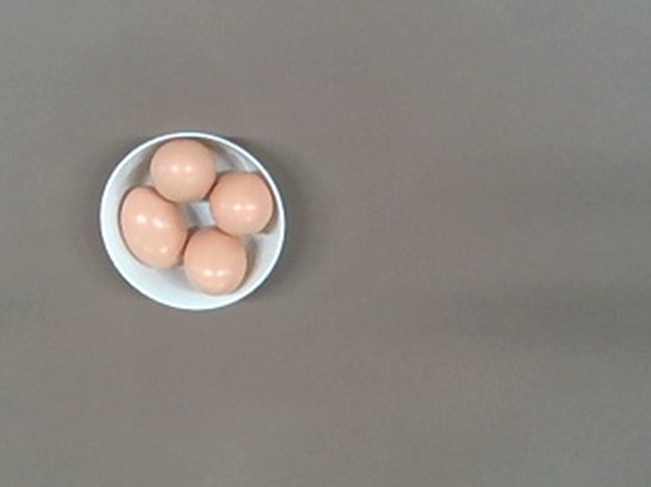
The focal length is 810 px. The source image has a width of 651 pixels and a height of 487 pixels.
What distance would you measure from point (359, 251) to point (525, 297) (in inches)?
4.88

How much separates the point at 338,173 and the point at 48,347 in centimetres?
25.4

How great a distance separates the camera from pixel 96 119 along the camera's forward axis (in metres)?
0.54

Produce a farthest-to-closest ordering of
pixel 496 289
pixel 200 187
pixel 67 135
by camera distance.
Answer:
pixel 496 289 → pixel 67 135 → pixel 200 187

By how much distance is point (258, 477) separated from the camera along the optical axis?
63.1cm

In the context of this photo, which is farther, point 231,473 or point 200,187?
point 231,473

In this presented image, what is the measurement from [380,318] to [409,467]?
12.9 cm

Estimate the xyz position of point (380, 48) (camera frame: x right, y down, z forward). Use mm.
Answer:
(35, -128, 527)

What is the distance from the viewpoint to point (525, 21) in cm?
52.4

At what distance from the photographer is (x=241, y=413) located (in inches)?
24.10

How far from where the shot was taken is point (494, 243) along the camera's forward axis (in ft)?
1.88

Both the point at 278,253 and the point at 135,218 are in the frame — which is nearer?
the point at 135,218

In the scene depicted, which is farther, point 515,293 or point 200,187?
point 515,293

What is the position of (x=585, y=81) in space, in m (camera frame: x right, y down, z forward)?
(0.170, -0.106, 0.537)

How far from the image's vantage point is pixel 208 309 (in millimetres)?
583

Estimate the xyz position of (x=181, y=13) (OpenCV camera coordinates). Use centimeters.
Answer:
(-9.4, -15.0, 51.7)

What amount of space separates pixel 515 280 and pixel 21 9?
386mm

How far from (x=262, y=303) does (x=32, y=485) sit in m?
0.25

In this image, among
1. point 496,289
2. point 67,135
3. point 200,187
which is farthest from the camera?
point 496,289

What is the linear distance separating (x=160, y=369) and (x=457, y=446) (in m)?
0.23

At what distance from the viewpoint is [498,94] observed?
0.54 m

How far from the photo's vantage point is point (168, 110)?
53.7cm

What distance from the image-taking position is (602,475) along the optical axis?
0.64 meters
